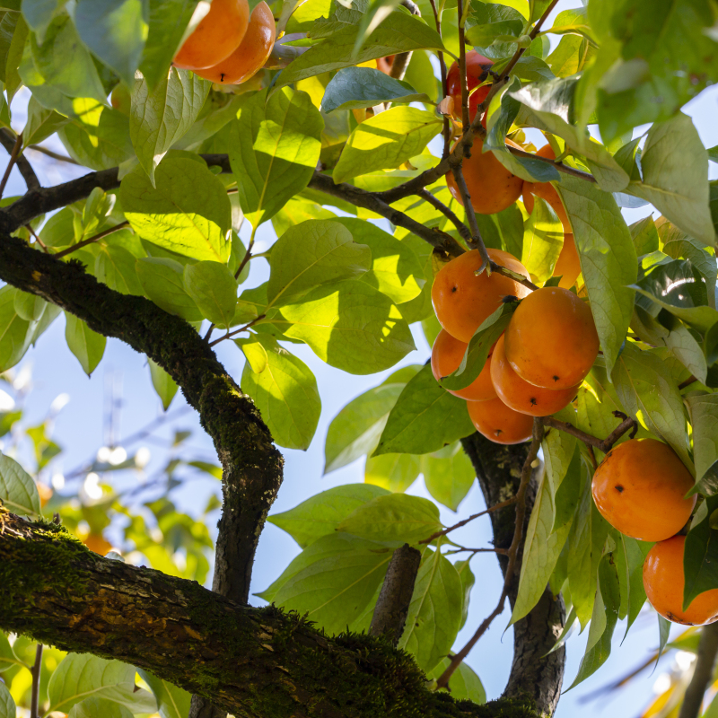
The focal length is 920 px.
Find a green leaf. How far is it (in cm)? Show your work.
Location: (603, 259)
Endpoints: (586, 182), (612, 367)
Span in the image = √((612 - 586)² + (367 - 182)²) = 187 px
True span ≈ 11.3 cm
Distance from the camera = focal length · true span / span in the image = 920 · 11.3 / 187 = 55.6 cm
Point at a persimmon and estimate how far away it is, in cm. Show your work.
Location: (643, 490)
Endpoints: (608, 452), (679, 529)
Span in the image = √((679 - 608)² + (529 - 452)²) = 105 px
True span ≈ 6.9 cm
Distance from the camera = focal length · true span / span in the image = 920 · 6.9 / 105 = 60.5 cm
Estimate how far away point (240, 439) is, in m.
0.755
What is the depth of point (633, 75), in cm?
40.2
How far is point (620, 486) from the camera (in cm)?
61.1
